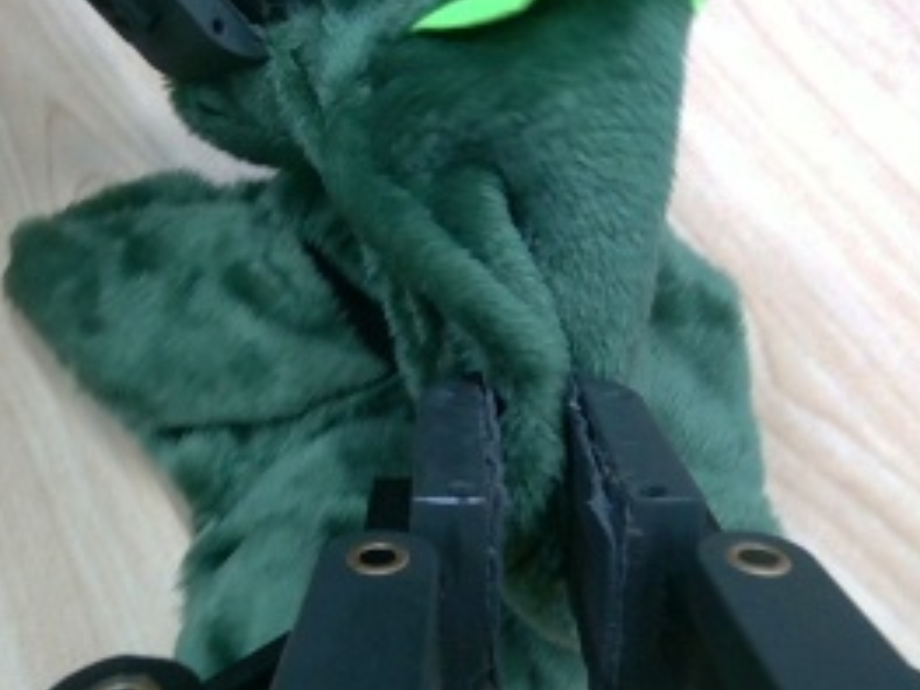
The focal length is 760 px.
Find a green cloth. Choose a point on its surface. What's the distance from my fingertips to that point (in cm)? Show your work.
Where the fingertips would meet: at (520, 432), depth ≈ 11.2 cm
Green cloth: at (453, 225), depth ≈ 10.9 cm
Ahead = object depth - fingertip depth = 10.9 - 11.2 = -0.3 cm
Right of the fingertips ≈ -1.0 cm
Down from the fingertips ≈ -3.0 cm
Straight-line distance = √(ahead² + right² + down²) = √((-0.3)² + (-1.0)² + (-3.0)²) = 3.2 cm
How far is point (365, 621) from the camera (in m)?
0.062
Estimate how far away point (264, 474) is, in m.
0.149
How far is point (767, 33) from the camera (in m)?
0.257
